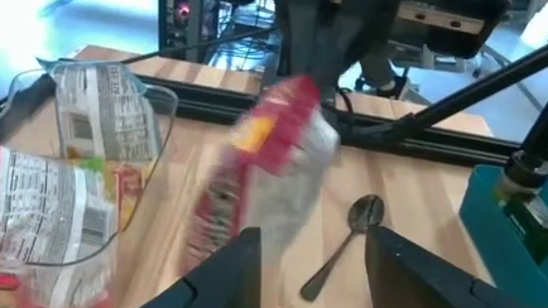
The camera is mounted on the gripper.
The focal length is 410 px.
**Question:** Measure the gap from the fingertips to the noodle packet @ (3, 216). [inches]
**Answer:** 10.4 in away.

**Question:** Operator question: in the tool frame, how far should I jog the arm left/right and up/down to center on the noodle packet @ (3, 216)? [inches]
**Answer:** The gripper should go 8.0 in to the left and 2.6 in down.

